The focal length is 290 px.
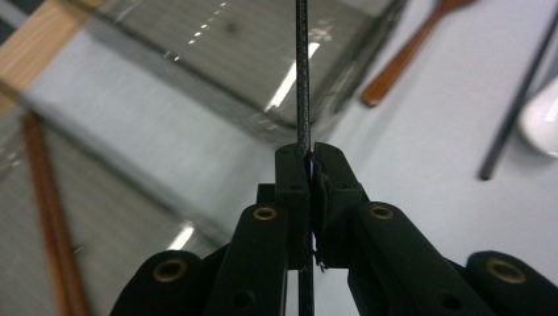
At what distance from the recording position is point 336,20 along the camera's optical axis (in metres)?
0.253

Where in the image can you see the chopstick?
[302,79]

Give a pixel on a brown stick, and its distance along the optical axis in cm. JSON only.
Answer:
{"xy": [46, 198], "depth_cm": 23.2}

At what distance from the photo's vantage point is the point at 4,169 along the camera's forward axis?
0.245 m

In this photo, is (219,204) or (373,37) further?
(373,37)

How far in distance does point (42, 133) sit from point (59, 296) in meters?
0.139

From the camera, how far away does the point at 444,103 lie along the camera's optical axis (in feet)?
0.727

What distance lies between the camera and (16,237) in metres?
0.226

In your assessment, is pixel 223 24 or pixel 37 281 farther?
pixel 223 24

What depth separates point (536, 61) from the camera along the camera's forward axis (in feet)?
0.731

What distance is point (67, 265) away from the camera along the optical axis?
21.3 centimetres

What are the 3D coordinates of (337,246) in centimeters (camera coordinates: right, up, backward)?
(1.5, -2.3, -7.6)

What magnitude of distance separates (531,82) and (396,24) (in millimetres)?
112

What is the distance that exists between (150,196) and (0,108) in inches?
6.01

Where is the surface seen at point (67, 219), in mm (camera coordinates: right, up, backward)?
(-168, -48, -225)

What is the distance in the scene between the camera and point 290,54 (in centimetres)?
24.8

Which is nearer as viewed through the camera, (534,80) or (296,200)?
(296,200)

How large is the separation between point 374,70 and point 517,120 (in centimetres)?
11.1

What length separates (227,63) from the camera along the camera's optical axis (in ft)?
0.826
